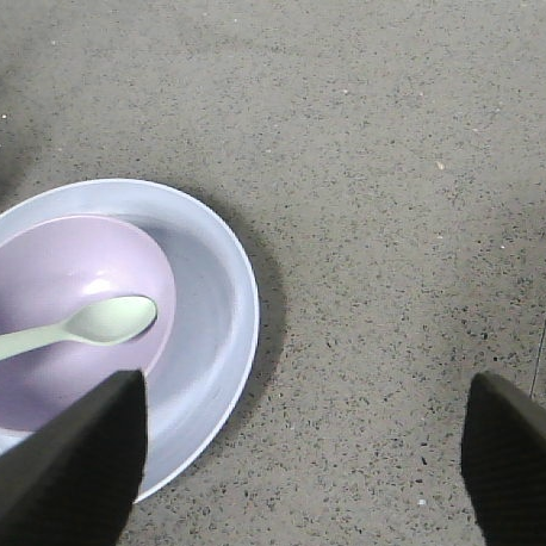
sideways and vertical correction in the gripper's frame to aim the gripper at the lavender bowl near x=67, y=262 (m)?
left 0.156 / down 0.066
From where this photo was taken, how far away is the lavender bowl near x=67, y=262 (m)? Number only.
0.389
